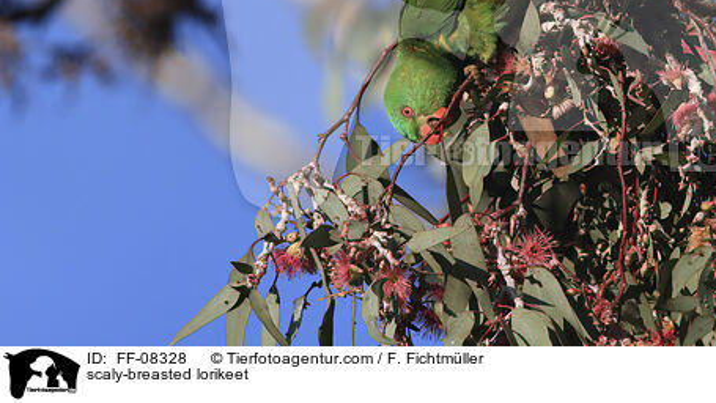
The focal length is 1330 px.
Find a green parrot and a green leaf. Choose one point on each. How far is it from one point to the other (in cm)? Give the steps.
Green parrot: at (463, 10), depth: about 78.2 cm
Green leaf: at (472, 262), depth: about 65.8 cm
Gap in the image plane: about 12.9 cm
Depth gap = 78.2 - 65.8 = 12.4 cm
Total distance = sqrt(gap in the image plane^2 + depth gap^2) = sqrt(12.9^2 + 12.4^2) = 17.9 cm
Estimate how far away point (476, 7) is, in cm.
78.0
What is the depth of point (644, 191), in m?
0.70
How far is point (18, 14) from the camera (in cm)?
104.4
